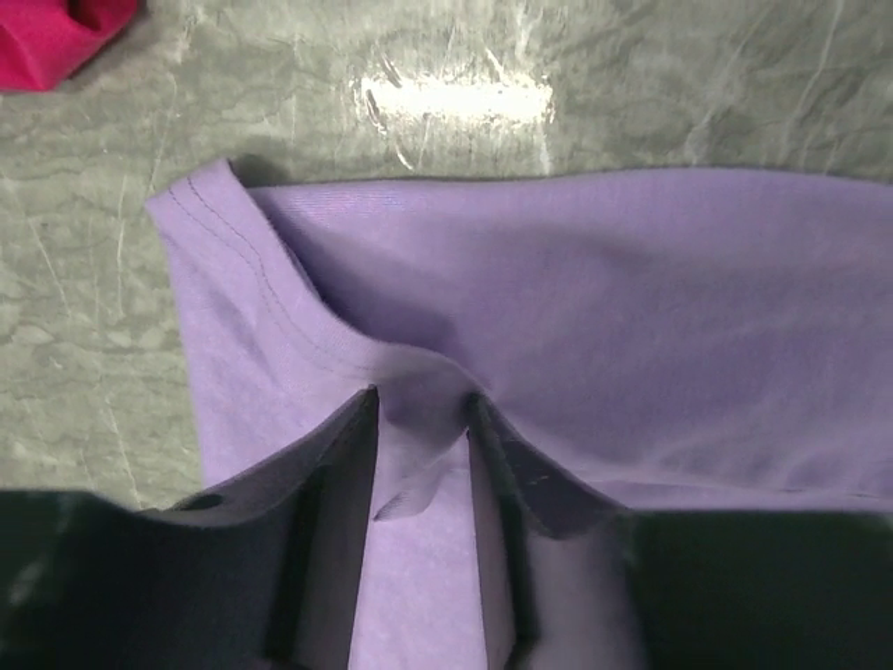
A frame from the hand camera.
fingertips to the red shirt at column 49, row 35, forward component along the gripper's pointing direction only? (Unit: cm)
around 6.0 centimetres

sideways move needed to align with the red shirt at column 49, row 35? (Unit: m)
left 0.093 metres

